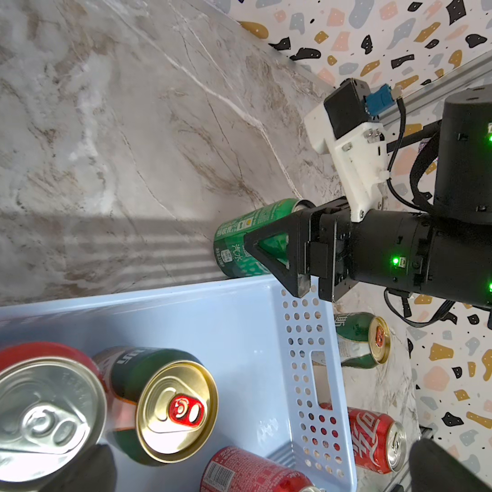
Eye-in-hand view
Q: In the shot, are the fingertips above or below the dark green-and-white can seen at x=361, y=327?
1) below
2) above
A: 1
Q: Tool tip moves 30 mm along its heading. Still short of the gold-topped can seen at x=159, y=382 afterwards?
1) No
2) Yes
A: 2
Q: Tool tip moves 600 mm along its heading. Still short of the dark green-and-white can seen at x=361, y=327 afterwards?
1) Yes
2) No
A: 2
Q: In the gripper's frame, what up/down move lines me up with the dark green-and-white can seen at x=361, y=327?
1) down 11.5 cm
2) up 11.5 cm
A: 1
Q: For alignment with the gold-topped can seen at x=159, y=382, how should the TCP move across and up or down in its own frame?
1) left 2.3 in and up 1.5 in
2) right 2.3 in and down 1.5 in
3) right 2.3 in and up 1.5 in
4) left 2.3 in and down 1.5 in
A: 4
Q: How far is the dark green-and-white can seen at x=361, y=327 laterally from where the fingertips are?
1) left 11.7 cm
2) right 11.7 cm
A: 2
